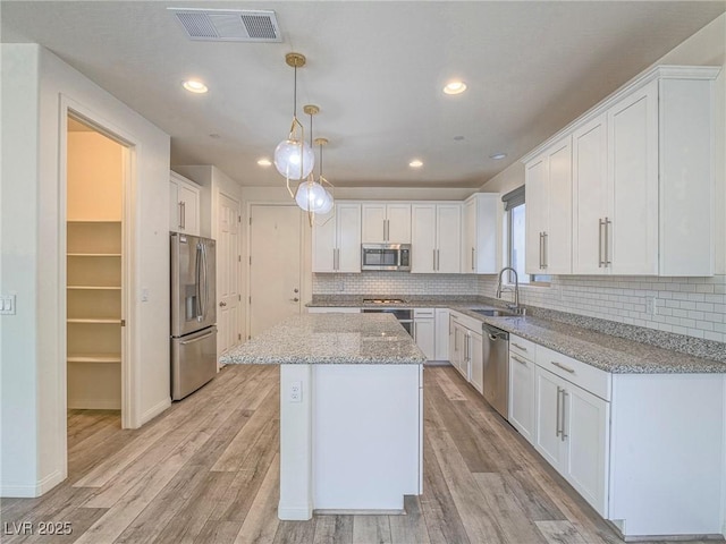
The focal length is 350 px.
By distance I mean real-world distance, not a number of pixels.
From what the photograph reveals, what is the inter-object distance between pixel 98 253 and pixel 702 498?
194 inches

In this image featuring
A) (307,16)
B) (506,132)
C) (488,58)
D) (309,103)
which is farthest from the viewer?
(506,132)

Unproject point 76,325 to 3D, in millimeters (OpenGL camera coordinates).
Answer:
(-2886, -543, -3518)

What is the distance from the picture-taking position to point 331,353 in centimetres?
197

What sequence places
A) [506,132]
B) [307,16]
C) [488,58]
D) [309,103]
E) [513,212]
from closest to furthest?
1. [307,16]
2. [488,58]
3. [309,103]
4. [506,132]
5. [513,212]

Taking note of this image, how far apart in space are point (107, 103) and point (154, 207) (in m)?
0.93

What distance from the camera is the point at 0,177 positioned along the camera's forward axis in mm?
2139

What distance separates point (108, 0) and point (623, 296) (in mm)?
3630

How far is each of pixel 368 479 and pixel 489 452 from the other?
118 cm

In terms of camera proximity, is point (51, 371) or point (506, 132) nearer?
point (51, 371)

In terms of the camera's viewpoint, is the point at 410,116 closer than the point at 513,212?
Yes

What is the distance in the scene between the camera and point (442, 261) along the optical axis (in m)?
5.23

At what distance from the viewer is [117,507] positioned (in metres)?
2.05

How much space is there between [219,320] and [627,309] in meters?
4.55

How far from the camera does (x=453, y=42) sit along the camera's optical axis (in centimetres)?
203

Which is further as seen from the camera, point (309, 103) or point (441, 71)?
point (309, 103)

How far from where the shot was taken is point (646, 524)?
1.81 meters

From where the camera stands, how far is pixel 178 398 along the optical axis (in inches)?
143

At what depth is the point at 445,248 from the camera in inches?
206

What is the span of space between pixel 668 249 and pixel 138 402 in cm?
404

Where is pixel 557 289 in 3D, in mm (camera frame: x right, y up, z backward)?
(1886, -170, -3385)

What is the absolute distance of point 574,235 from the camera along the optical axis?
2.59m

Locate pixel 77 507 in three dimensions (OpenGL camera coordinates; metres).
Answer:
(-1.67, -1.38, -2.04)
